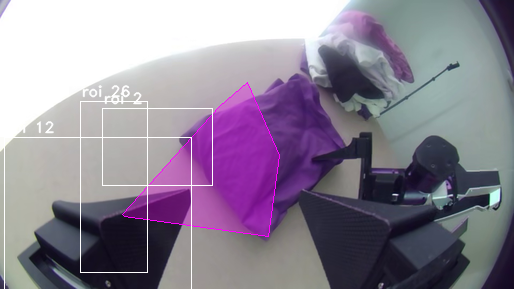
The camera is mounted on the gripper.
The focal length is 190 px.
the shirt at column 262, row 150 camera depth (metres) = 0.258
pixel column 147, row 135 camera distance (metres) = 0.257
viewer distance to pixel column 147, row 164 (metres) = 0.243
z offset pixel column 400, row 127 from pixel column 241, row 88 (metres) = 0.952
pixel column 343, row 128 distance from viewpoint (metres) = 0.438
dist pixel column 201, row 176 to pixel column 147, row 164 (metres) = 0.085
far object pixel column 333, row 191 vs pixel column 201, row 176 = pixel column 333, row 191
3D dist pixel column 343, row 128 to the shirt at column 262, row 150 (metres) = 0.303
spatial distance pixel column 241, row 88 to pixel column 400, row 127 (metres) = 1.806
